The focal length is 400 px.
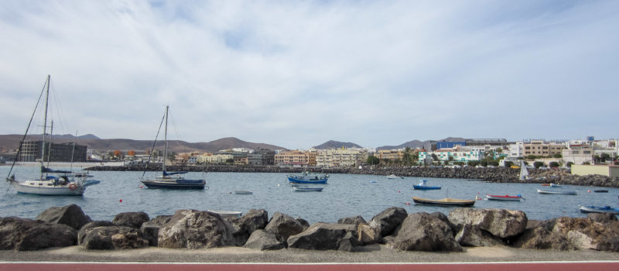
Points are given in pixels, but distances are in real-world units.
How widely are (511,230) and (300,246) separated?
17.1ft

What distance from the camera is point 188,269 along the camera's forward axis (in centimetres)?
721

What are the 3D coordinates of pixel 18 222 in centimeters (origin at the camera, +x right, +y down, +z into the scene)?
(-642, 192, 894)

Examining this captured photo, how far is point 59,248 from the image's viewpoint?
8875mm

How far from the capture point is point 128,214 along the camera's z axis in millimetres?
13688

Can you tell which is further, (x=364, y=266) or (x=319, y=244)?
(x=319, y=244)

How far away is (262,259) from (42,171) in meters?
47.6

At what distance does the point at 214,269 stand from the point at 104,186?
61250mm

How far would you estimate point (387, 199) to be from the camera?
43219 mm

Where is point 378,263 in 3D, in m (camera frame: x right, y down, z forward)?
(1.34, 2.47, 7.81)

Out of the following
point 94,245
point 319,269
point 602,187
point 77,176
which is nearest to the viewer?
point 319,269

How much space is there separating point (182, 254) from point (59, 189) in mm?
38818

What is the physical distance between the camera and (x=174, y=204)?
1463 inches

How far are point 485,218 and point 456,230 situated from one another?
3.63 ft

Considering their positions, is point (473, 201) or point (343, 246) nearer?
point (343, 246)

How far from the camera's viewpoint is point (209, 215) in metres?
9.91

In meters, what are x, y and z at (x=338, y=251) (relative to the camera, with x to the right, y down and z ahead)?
(0.64, 2.53, 8.87)

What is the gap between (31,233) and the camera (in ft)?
28.3

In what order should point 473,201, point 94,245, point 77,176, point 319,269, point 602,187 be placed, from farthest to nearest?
1. point 602,187
2. point 77,176
3. point 473,201
4. point 94,245
5. point 319,269

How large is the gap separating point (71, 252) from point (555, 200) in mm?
48592

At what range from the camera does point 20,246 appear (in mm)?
8430

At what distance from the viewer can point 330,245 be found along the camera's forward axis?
29.5 feet

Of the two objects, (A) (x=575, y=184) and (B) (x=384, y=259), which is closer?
(B) (x=384, y=259)
